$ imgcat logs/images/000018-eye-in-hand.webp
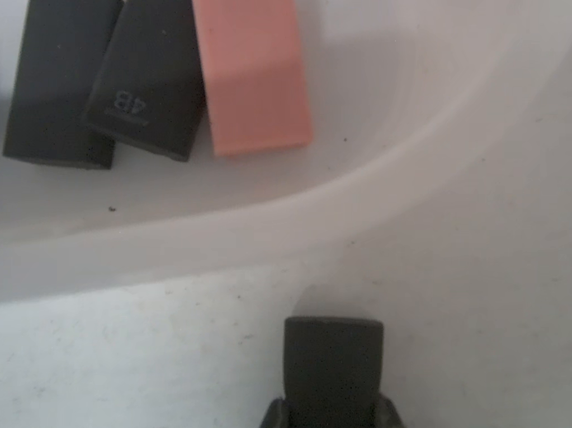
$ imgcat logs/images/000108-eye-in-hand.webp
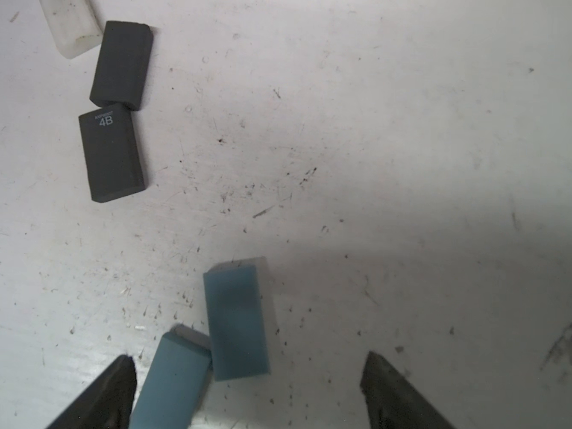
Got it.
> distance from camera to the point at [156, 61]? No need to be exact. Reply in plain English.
Along the camera's viewing axis, the point at [156, 61] is 0.15m out.
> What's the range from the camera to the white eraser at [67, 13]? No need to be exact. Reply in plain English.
From the lens, the white eraser at [67, 13] is about 0.14m away.
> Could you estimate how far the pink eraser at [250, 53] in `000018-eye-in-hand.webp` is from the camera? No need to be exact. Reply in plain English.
Along the camera's viewing axis, the pink eraser at [250, 53] in `000018-eye-in-hand.webp` is 0.09m out.
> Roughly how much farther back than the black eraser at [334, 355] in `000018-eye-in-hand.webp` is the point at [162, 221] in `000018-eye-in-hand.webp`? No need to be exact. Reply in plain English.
Along the viewing axis, the point at [162, 221] in `000018-eye-in-hand.webp` lies beyond the black eraser at [334, 355] in `000018-eye-in-hand.webp` by 0.02m.
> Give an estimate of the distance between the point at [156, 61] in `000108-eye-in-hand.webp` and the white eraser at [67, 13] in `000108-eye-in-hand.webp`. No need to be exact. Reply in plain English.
Between the point at [156, 61] in `000108-eye-in-hand.webp` and the white eraser at [67, 13] in `000108-eye-in-hand.webp`, the distance is 0.06m.
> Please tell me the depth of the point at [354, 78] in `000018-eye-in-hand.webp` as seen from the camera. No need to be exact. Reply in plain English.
Along the camera's viewing axis, the point at [354, 78] in `000018-eye-in-hand.webp` is 0.11m out.
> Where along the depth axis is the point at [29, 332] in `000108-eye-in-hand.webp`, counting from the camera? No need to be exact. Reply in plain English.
Seen from the camera, the point at [29, 332] in `000108-eye-in-hand.webp` lies at a depth of 0.13m.
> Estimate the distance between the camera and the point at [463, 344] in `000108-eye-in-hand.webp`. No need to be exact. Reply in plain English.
The point at [463, 344] in `000108-eye-in-hand.webp` appears at a camera distance of 0.15m.
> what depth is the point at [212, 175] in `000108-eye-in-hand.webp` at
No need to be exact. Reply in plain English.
The point at [212, 175] in `000108-eye-in-hand.webp` appears at a camera distance of 0.15m.
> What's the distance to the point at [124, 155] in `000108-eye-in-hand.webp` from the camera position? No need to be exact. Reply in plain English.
The scene depth at the point at [124, 155] in `000108-eye-in-hand.webp` is 0.14m.
